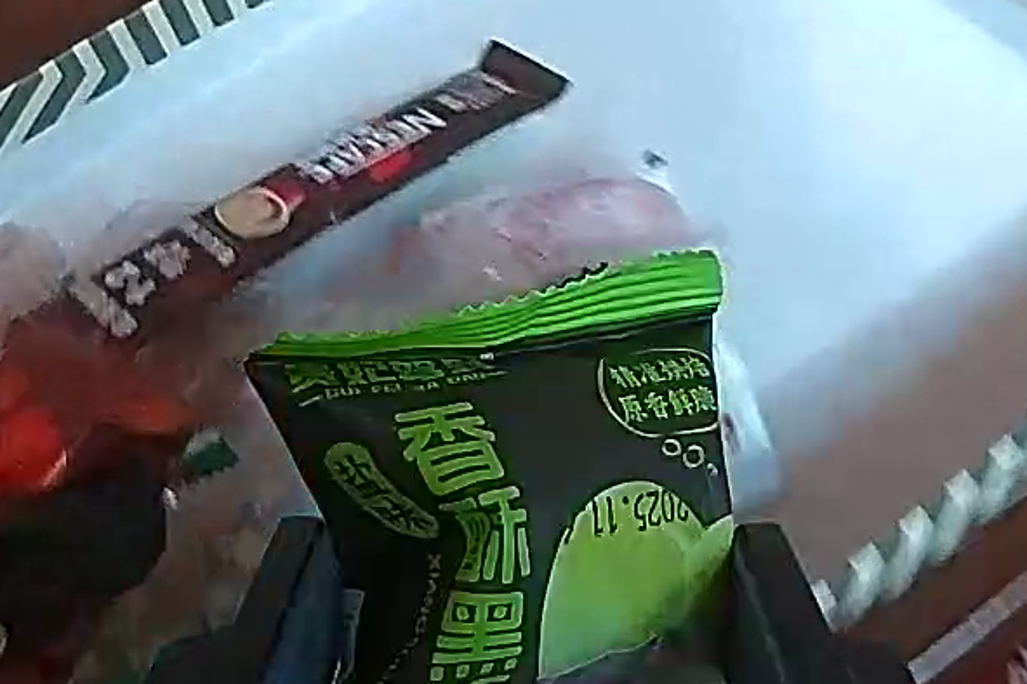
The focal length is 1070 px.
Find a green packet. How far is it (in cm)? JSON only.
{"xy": [523, 519], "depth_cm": 11.0}
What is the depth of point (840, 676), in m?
0.09
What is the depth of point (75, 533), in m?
0.14
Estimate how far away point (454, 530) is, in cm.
11.0
